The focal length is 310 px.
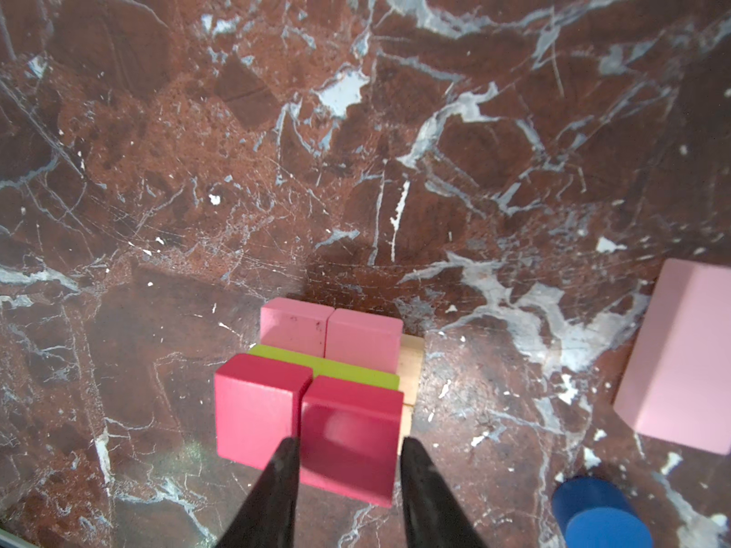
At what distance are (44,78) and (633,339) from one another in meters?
0.308

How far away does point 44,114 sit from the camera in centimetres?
16.2

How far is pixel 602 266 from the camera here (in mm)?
126

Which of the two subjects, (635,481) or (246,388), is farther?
(635,481)

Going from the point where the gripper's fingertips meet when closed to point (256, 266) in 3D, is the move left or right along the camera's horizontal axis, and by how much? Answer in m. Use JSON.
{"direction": "left", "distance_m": 0.049}

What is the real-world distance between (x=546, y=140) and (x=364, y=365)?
0.105 meters

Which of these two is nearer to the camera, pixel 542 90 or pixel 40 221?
pixel 542 90

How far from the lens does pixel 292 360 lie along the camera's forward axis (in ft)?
0.381

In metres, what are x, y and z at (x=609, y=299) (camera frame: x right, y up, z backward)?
(0.096, -0.010, -0.128)

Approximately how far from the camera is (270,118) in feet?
0.456

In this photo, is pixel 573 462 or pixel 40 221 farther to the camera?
pixel 40 221

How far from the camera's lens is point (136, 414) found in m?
0.191

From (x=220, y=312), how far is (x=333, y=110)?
0.112 metres

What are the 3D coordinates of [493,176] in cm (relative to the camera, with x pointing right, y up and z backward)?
(5.0, 3.6, -12.7)

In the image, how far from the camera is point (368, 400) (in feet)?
0.309

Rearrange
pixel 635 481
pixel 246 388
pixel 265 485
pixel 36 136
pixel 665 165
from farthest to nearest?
pixel 36 136, pixel 635 481, pixel 665 165, pixel 246 388, pixel 265 485

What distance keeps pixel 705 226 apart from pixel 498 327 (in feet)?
0.251

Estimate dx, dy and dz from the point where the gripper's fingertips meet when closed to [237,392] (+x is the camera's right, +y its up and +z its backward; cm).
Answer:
(-3.4, 1.5, -0.4)

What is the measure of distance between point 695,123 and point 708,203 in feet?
0.087

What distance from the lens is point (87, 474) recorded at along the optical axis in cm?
21.2

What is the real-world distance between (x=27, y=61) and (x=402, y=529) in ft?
1.030

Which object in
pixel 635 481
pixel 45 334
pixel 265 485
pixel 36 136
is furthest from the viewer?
pixel 45 334

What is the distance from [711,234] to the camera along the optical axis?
0.118 metres

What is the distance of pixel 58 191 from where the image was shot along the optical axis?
170 mm

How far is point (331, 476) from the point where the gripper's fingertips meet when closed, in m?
0.009

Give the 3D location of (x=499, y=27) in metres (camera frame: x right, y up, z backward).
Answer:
(0.049, 0.085, -0.117)

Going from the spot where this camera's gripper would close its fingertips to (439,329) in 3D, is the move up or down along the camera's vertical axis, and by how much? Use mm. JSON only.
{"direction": "up", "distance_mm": 28}
